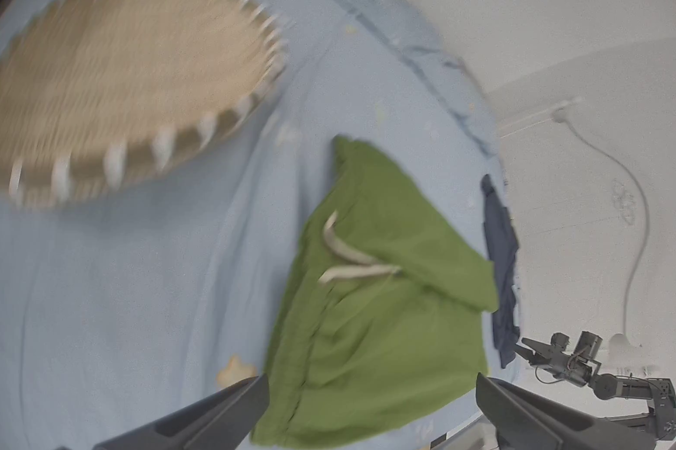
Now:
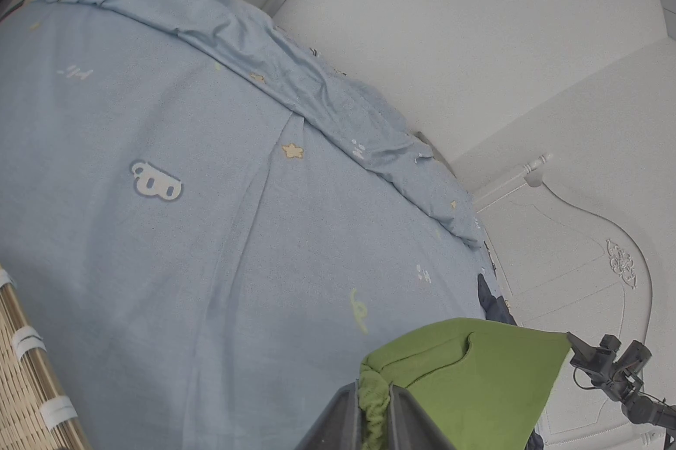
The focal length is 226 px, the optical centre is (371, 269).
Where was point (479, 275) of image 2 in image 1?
[487, 174]
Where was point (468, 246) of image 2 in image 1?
[483, 150]
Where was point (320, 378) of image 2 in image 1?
[354, 120]
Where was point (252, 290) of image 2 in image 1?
[326, 71]
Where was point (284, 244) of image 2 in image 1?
[343, 64]
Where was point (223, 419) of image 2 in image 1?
[304, 103]
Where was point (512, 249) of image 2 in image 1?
[526, 172]
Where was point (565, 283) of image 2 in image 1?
[568, 207]
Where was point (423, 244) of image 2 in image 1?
[436, 117]
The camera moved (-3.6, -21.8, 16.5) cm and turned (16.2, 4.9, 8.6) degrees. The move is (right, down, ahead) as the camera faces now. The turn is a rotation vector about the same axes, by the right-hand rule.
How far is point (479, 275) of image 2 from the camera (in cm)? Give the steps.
In image 1: (487, 174)
Lens distortion: too large to triangulate
Depth ≈ 74.5 cm
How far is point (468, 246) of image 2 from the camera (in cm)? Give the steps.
In image 1: (483, 150)
Lens distortion: too large to triangulate
Depth ≈ 80.5 cm
